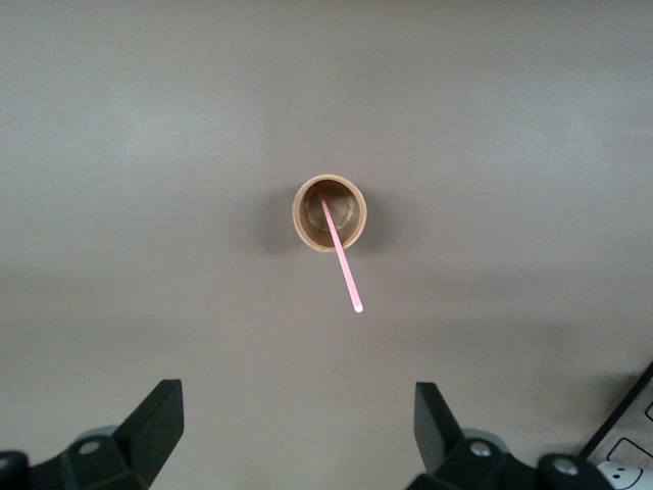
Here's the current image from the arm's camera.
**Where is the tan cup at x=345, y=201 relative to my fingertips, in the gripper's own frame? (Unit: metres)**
Right 0.036 metres / up 0.077 metres / forward 0.377 metres

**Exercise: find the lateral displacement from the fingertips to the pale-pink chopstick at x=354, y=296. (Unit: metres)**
Right 0.036 metres

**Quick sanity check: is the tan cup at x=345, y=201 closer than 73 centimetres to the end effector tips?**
Yes

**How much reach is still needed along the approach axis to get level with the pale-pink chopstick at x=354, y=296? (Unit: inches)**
8.0 inches

